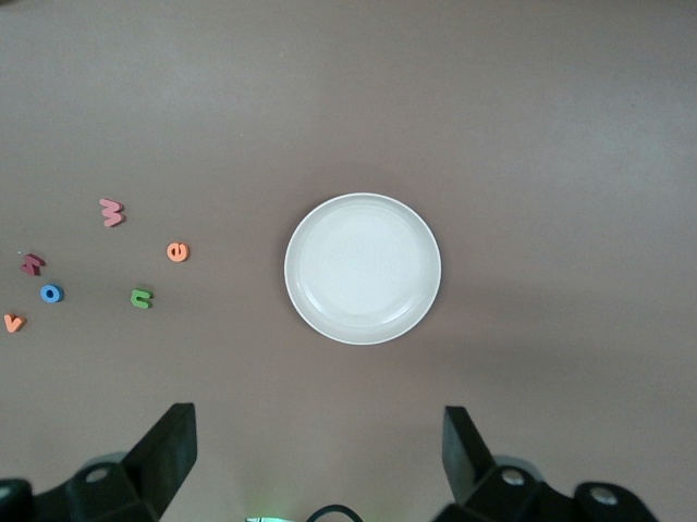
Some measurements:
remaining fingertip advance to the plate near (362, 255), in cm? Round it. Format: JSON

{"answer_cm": 39}

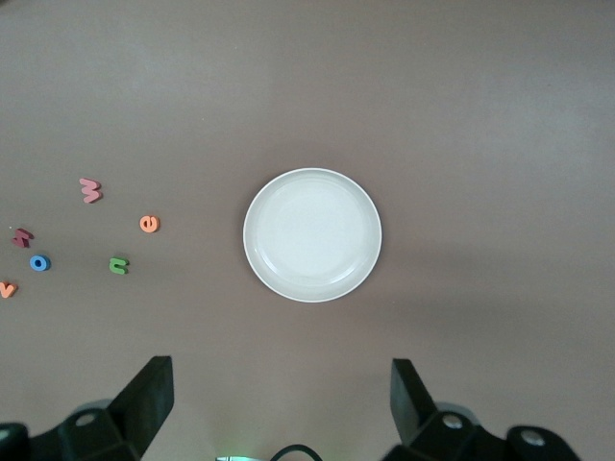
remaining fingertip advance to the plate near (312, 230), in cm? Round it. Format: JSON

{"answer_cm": 39}

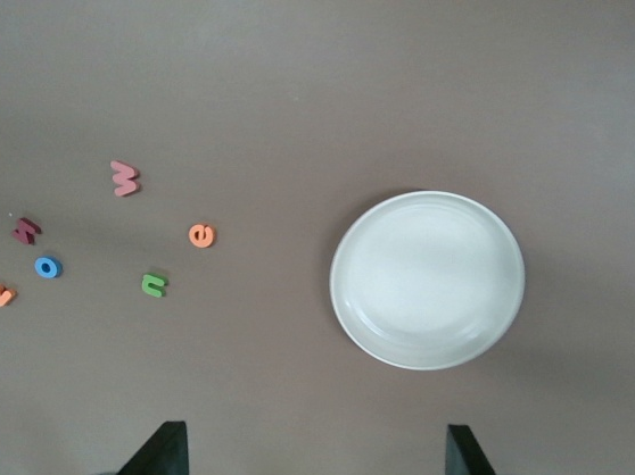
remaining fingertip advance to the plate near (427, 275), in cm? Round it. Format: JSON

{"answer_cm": 31}

